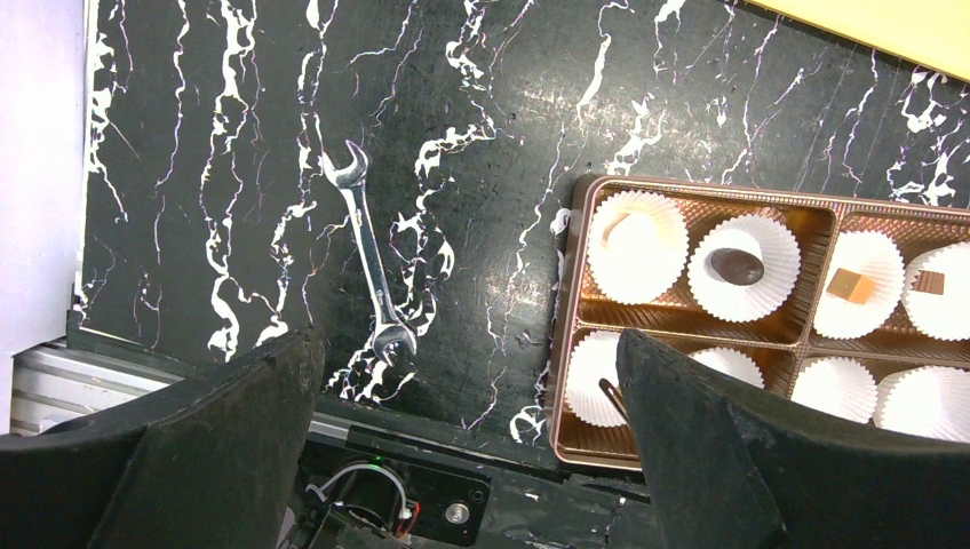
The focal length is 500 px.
1. To back off from the light brown cube located at x=850, y=286, should the gripper slide right or left?
left
2. The light brown cube located at x=850, y=286 stays put; if you carried the silver wrench located at x=392, y=332 there, would you move it right or left across the image?
right
3. When the silver wrench located at x=392, y=332 is moved to the brown eight-compartment box located at x=779, y=342, does it go right or left in the photo?
right
